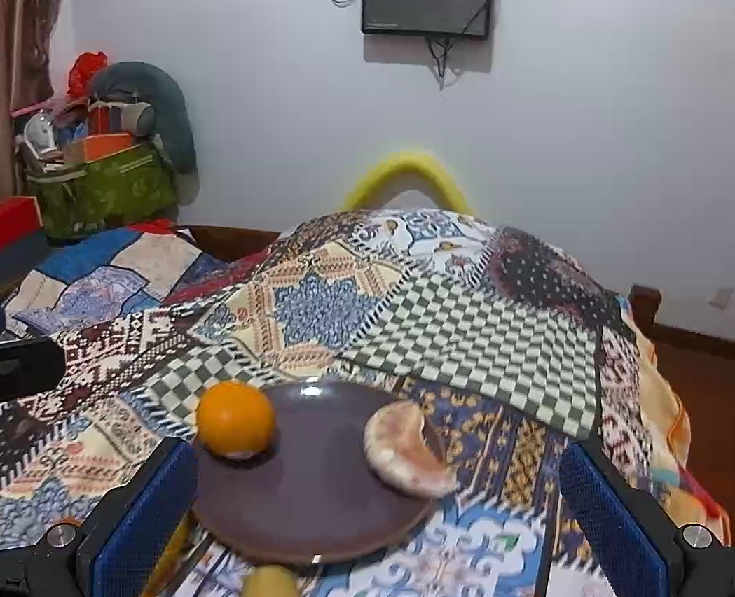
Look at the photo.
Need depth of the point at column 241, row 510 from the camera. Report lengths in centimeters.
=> 26.4cm
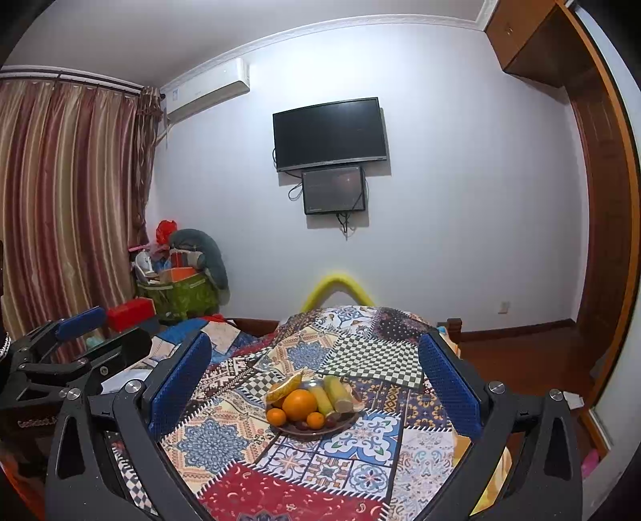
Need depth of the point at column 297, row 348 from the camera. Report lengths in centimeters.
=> 71.3cm
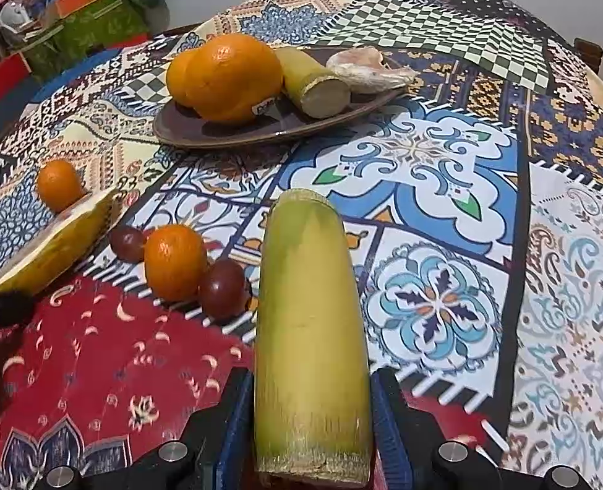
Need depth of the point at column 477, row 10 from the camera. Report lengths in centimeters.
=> 43.6cm
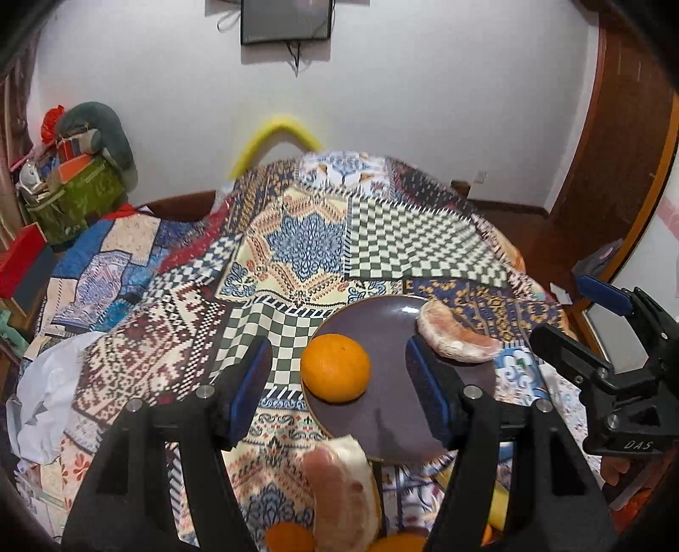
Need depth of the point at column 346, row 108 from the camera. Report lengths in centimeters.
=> 110.7cm
